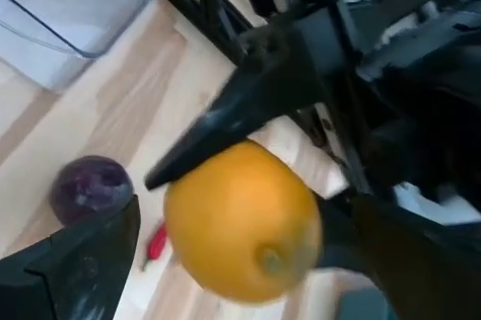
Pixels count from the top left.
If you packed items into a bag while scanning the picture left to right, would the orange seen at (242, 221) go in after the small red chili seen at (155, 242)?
yes
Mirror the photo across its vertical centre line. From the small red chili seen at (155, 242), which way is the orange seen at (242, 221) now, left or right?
left
